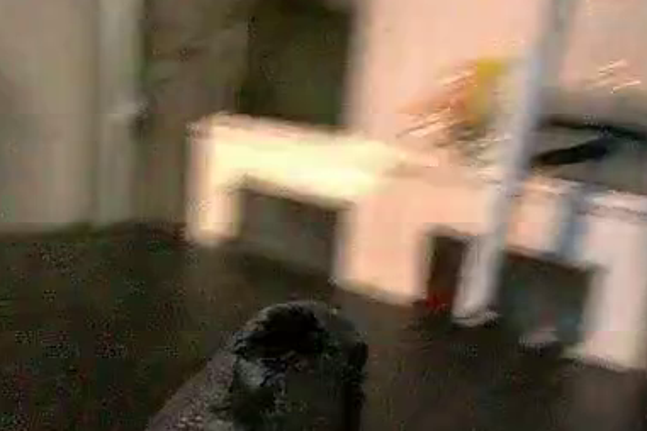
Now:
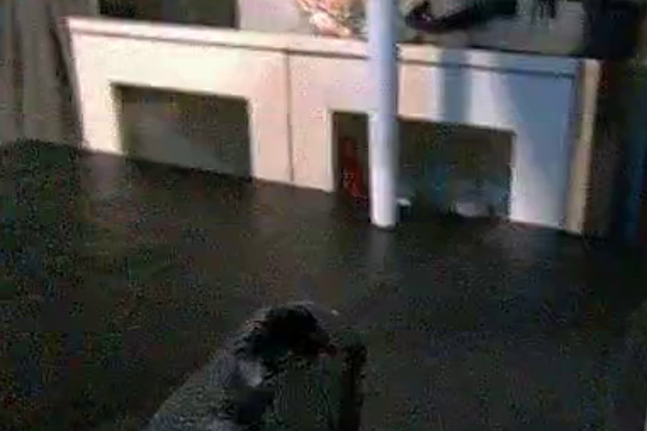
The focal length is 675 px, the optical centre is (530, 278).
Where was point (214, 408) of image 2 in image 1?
on the gripper
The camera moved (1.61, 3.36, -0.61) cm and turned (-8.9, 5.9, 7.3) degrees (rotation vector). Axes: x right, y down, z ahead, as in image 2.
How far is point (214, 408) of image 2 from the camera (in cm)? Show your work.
In image 1: it moves with the camera, so can't triangulate
Depth by eye ≈ 7.0 cm
